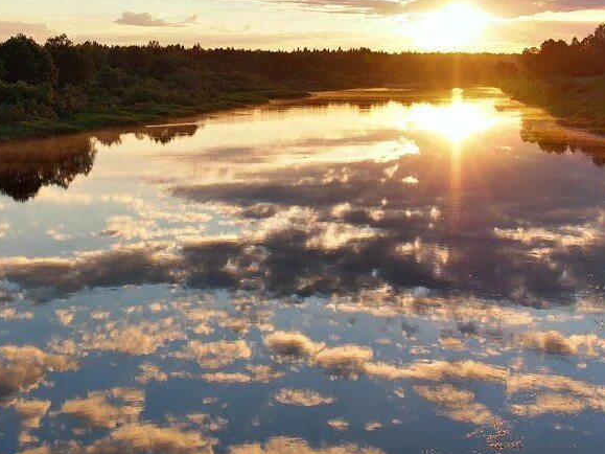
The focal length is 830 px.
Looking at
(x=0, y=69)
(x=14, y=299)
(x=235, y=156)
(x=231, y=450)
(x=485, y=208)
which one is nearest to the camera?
(x=231, y=450)

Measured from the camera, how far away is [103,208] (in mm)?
33197

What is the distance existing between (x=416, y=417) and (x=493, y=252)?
12.8m

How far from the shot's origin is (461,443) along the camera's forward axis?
46.3 feet

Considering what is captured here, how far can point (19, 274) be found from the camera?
2338 cm

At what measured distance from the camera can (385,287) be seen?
22638 millimetres

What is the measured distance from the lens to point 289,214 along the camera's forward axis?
32031 mm

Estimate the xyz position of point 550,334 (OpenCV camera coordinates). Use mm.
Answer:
(5417, 2303, 19519)

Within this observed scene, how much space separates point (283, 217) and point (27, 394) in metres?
17.2

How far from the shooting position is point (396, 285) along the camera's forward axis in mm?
22859

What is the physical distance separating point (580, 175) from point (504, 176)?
396 cm

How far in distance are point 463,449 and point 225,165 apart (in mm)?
33702

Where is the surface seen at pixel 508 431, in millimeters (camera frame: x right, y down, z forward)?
(3324, 3298, 14580)

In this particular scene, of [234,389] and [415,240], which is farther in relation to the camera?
[415,240]

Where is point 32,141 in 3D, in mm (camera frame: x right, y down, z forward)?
(-19005, -5932, 56781)

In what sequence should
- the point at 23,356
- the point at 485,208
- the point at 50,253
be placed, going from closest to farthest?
the point at 23,356 < the point at 50,253 < the point at 485,208

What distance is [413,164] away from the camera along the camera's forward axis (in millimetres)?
47571

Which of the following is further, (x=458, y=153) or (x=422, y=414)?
(x=458, y=153)

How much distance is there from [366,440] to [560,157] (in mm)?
41625

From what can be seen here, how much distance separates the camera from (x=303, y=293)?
866 inches

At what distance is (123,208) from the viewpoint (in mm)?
33164

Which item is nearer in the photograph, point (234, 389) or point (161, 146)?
point (234, 389)

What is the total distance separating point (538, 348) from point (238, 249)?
417 inches
